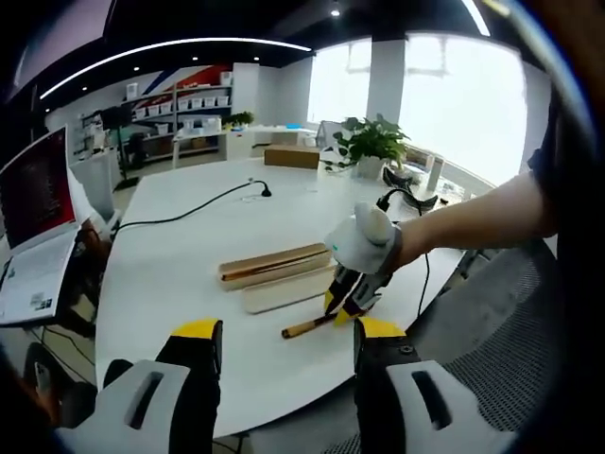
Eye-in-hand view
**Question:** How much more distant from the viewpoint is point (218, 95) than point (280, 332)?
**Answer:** 326 centimeters.

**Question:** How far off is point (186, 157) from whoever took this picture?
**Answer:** 362 centimeters.

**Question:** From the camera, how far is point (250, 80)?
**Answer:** 369 centimeters.

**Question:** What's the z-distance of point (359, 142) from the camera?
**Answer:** 87 centimeters.

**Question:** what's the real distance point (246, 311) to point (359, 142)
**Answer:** 88 centimeters.

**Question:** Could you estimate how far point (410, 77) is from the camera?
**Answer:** 171 centimeters.

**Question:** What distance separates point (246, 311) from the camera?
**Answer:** 31 centimeters.

